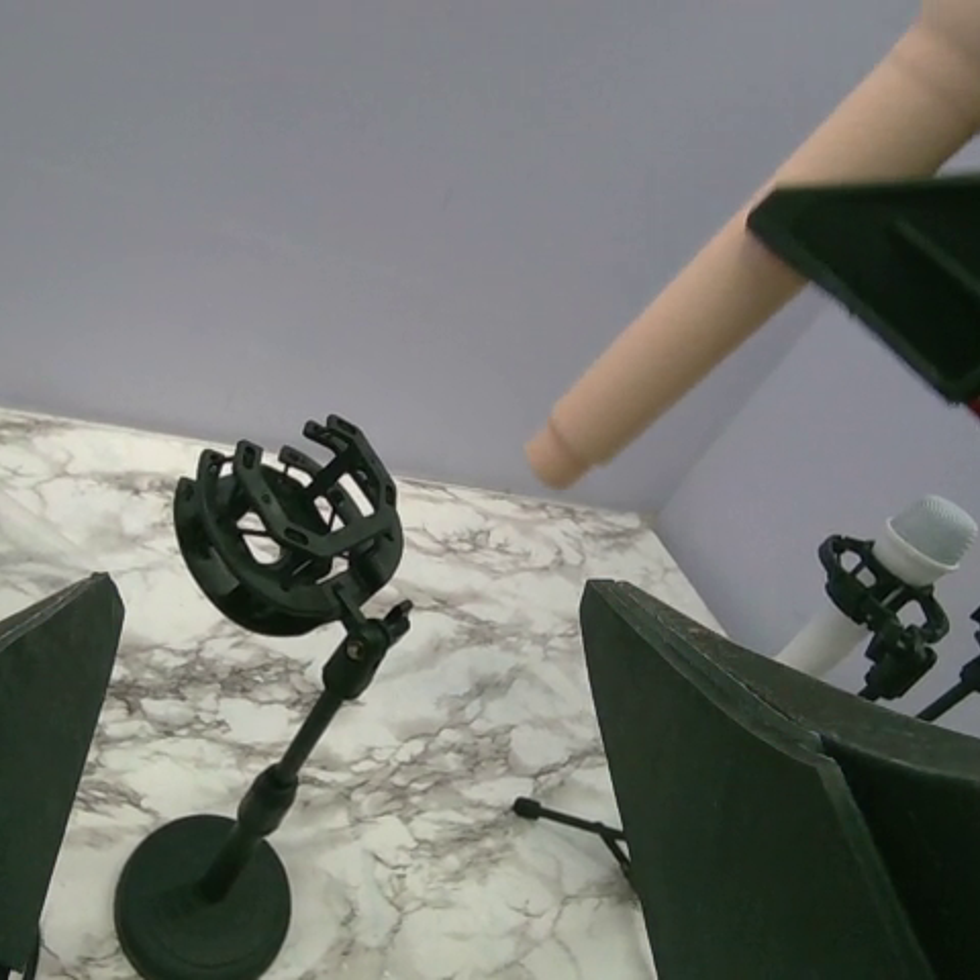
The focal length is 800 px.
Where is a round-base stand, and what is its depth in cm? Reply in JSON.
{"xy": [176, 934], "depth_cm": 46.5}
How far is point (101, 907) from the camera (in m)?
0.471
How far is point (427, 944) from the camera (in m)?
0.539
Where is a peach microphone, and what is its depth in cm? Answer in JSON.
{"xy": [962, 66], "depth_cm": 21.1}
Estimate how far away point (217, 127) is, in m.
0.660
